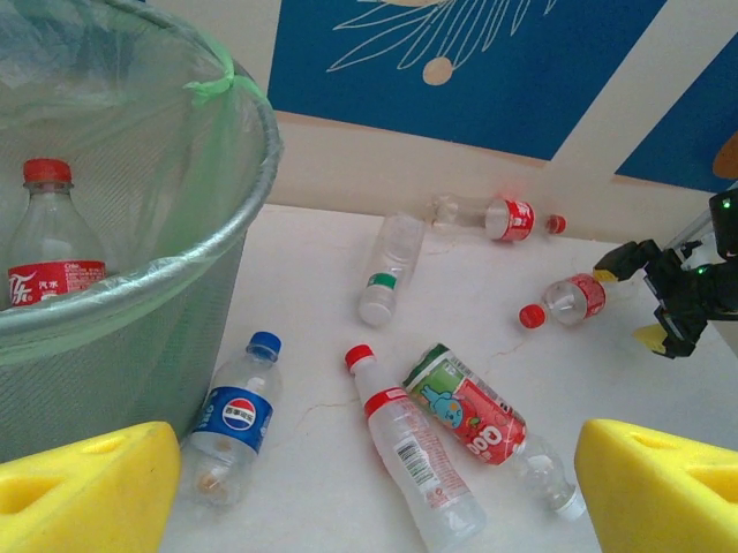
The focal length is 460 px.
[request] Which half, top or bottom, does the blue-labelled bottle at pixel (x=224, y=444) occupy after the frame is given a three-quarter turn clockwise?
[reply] bottom
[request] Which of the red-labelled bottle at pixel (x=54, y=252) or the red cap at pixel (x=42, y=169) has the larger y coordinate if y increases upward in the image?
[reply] the red cap
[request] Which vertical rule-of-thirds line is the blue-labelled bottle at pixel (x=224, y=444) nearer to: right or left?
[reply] left
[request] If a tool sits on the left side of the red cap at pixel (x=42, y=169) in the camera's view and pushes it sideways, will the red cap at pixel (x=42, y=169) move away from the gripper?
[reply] no
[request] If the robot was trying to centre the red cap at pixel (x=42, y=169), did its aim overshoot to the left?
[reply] no
